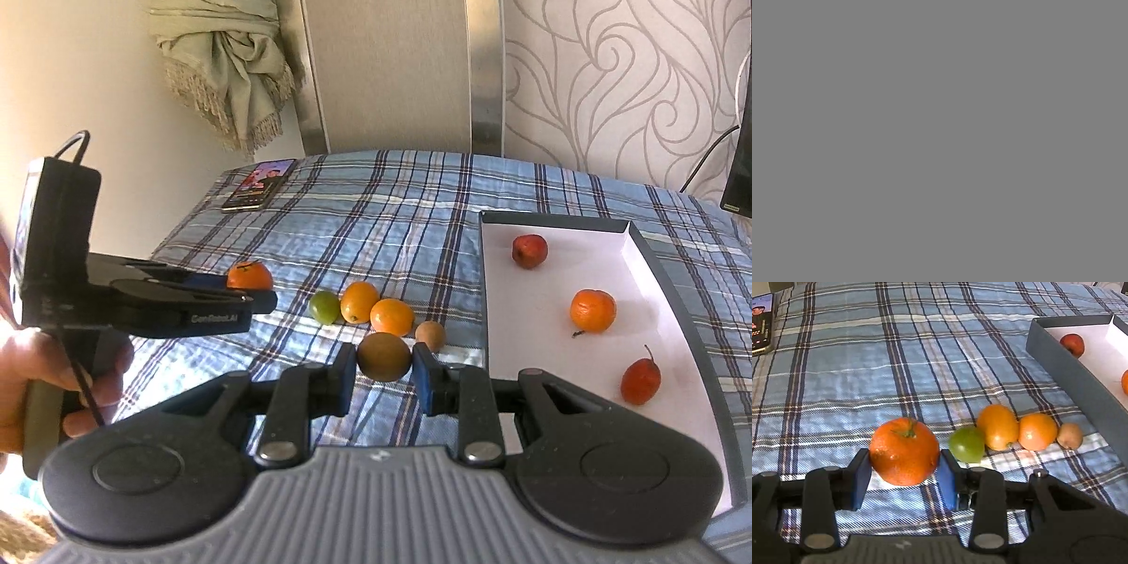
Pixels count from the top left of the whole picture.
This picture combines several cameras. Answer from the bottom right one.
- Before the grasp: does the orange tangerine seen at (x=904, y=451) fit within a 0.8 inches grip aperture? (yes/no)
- No.
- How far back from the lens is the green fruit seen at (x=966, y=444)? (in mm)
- Estimated at 204 millimetres.
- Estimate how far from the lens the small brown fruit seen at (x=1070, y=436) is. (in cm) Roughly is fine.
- Somewhere near 21 centimetres.
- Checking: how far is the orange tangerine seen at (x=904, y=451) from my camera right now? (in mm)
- It's 139 millimetres away.
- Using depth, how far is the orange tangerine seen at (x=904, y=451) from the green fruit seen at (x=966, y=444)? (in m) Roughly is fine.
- They're about 0.08 metres apart.
